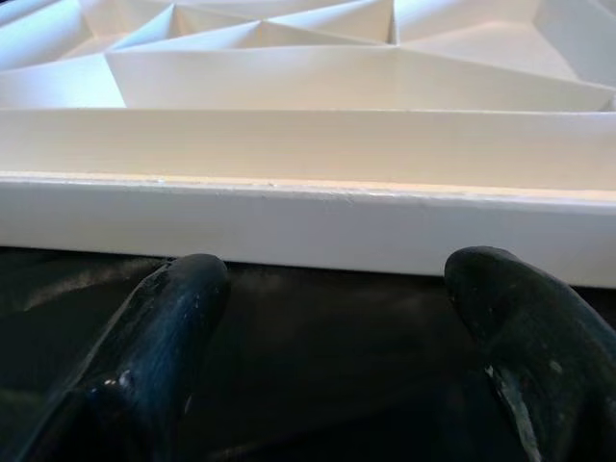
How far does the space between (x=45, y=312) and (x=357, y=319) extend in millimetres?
113

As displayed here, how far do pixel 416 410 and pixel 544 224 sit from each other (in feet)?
0.199

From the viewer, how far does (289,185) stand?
4.36 inches

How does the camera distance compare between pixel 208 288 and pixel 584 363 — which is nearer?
pixel 584 363

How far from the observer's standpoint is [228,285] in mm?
99

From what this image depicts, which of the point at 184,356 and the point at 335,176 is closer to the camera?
the point at 184,356

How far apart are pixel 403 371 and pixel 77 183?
0.114 m

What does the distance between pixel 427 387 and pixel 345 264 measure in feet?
0.143

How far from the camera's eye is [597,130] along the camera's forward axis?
100 millimetres

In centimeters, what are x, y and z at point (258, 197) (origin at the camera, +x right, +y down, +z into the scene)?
(-1.4, -0.8, 11.3)

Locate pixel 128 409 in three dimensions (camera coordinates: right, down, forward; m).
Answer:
(-0.026, 0.027, 0.056)

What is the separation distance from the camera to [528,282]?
0.071 meters

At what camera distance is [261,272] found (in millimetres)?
140

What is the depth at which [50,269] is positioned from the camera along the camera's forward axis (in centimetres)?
15.3

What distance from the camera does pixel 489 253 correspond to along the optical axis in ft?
0.286

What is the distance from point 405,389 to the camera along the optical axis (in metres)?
0.110

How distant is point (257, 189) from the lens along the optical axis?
11.2 cm

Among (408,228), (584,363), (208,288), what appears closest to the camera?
(584,363)

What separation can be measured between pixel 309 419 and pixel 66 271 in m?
0.111

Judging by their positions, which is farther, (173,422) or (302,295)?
(302,295)

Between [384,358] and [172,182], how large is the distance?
0.270 feet

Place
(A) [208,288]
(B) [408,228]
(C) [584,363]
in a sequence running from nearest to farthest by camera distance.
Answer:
(C) [584,363], (A) [208,288], (B) [408,228]

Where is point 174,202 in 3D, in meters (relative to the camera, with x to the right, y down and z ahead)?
(-0.040, -0.007, 0.119)
